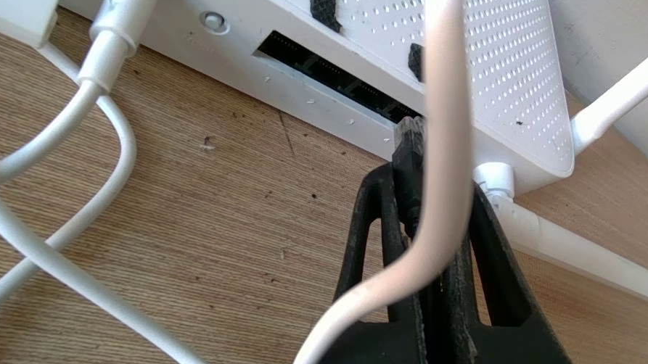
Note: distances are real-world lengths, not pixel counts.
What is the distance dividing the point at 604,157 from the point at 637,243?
0.059 metres

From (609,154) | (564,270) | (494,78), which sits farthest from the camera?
(609,154)

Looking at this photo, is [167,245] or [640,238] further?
[640,238]

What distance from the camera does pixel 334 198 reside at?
0.151 metres

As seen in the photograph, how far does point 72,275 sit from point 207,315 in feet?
0.104

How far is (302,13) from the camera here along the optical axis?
4.67 inches

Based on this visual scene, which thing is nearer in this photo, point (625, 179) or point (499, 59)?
point (499, 59)

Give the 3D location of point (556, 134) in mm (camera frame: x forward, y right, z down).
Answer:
(177, 91, -19)

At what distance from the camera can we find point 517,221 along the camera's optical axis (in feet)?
0.547

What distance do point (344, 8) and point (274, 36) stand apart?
0.065 feet

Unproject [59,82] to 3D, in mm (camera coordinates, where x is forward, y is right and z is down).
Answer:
(118, -61, -23)

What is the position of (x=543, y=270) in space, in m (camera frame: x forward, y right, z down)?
(0.208, 0.102, 0.041)

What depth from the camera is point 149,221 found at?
0.119 m

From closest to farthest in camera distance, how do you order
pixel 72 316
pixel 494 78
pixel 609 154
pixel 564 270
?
pixel 72 316 < pixel 494 78 < pixel 564 270 < pixel 609 154

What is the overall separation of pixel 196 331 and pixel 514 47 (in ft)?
0.495

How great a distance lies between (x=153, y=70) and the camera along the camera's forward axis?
13.3cm

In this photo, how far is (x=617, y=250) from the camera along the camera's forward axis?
0.256m

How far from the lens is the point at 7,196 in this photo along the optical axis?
105 mm

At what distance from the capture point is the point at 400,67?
13.3 cm

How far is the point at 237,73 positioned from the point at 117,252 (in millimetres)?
57

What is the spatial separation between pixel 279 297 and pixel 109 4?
0.260ft

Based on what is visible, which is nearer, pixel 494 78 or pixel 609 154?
pixel 494 78

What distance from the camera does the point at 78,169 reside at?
11.5 cm
